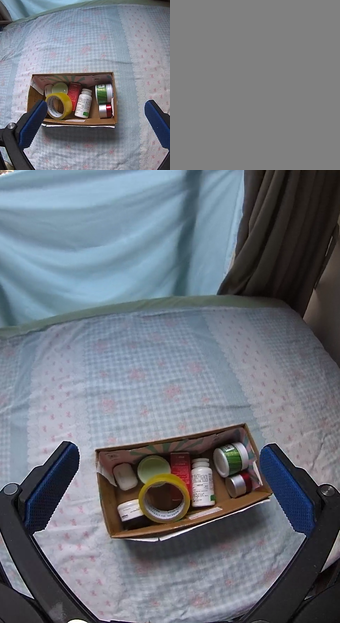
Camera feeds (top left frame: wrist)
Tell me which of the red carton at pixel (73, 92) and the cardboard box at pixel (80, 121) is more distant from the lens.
The red carton
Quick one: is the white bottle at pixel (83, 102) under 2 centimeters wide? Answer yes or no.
No
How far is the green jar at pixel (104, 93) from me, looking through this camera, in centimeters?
Approximately 36.9 centimeters
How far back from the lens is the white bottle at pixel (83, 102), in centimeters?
Approximately 38.6 centimeters
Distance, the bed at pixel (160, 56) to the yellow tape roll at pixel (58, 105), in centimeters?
Approximately 49.2 centimeters
